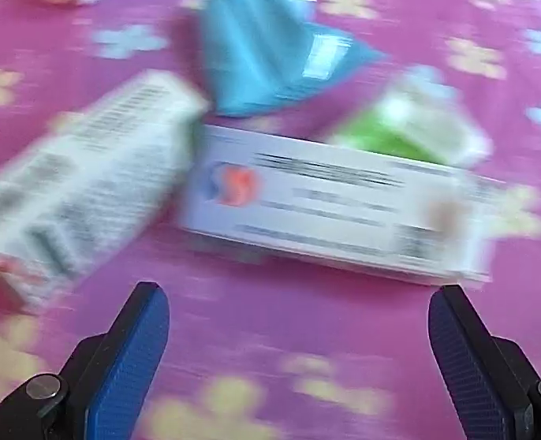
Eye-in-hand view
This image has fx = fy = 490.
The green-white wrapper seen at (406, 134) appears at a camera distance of 8.8 inches.
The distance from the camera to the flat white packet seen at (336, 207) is 7.5 inches.
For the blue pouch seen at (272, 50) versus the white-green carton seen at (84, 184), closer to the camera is the white-green carton.
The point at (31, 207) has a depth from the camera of 6.1 inches.
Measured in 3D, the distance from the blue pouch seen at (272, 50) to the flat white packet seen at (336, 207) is 4.1 inches.
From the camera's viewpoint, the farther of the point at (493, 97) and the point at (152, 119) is the point at (493, 97).
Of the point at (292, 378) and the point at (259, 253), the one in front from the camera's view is the point at (292, 378).
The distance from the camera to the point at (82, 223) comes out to 6.9 inches.
